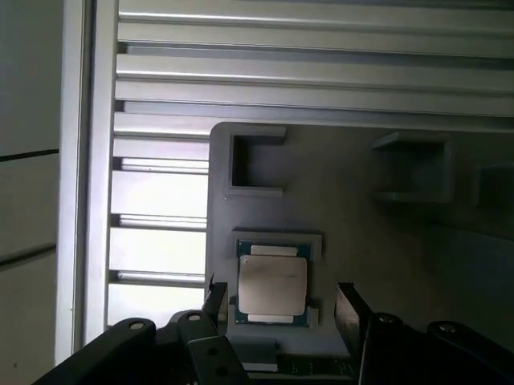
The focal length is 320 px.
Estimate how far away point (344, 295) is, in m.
0.133
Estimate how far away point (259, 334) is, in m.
0.212
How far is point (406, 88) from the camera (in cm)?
21.4
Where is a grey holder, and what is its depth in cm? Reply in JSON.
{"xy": [418, 158], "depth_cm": 20.1}
